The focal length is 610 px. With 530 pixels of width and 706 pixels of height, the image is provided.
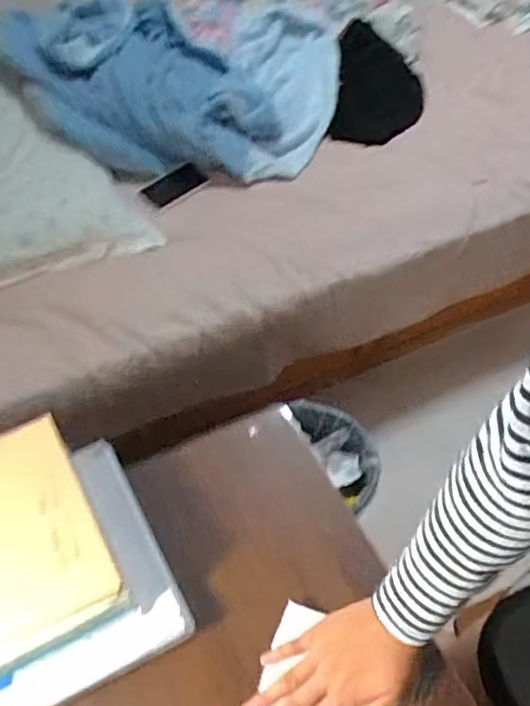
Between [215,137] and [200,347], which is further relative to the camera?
[215,137]

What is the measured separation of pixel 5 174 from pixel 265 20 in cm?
87.6

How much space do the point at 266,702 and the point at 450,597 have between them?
0.183 meters

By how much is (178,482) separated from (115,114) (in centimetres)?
106.7

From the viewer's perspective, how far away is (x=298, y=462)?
67.0cm

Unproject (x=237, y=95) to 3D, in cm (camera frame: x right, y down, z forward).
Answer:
(-6.3, -59.1, 150.5)

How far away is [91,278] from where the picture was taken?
1.190 metres

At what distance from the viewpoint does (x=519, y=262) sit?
61.61 inches

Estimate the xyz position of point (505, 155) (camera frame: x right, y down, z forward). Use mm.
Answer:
(579, -467, 1512)

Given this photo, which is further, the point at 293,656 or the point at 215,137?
the point at 215,137

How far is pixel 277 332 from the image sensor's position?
4.121 feet

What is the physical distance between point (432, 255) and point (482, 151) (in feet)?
1.134

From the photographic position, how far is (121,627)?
0.502m

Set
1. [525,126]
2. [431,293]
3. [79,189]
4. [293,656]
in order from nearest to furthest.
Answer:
1. [293,656]
2. [79,189]
3. [431,293]
4. [525,126]

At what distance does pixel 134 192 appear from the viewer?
4.537ft

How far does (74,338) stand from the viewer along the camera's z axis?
1.138 meters

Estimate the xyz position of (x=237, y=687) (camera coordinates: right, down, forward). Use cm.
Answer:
(-2.6, 31.6, 54.4)

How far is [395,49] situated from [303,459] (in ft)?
4.860

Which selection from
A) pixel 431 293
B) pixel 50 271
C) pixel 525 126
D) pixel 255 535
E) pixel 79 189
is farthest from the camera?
pixel 525 126

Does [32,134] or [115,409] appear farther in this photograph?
[32,134]

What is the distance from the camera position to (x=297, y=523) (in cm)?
61.9

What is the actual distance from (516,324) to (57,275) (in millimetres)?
1231

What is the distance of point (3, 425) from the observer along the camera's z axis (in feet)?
3.625
